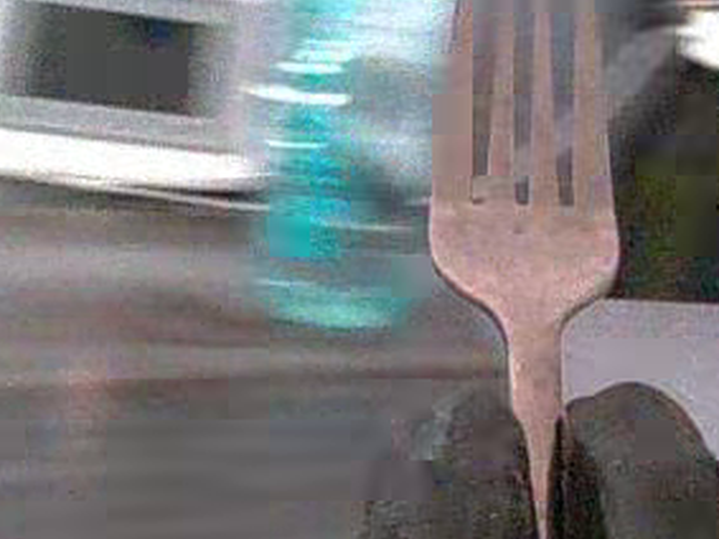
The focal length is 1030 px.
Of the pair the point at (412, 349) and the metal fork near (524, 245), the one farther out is the point at (412, 349).
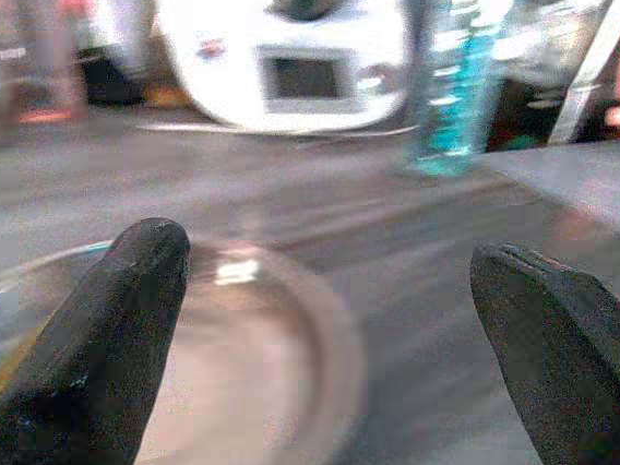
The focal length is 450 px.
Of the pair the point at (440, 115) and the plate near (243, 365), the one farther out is the point at (440, 115).
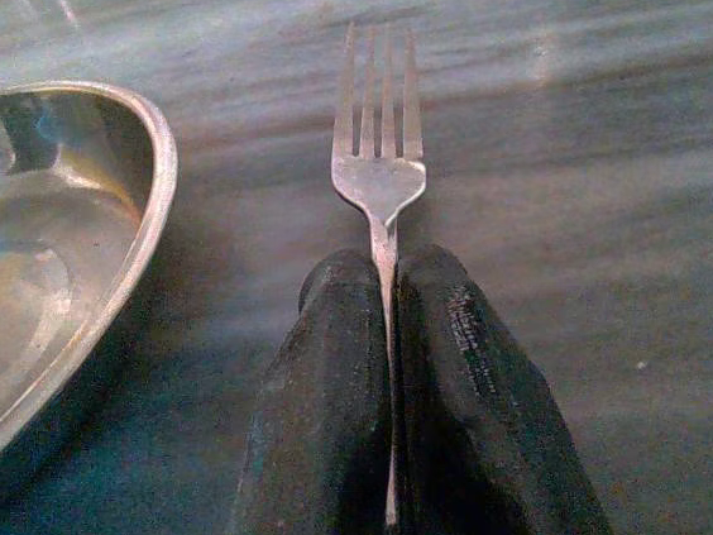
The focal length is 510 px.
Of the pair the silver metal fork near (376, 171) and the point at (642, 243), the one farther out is the silver metal fork near (376, 171).
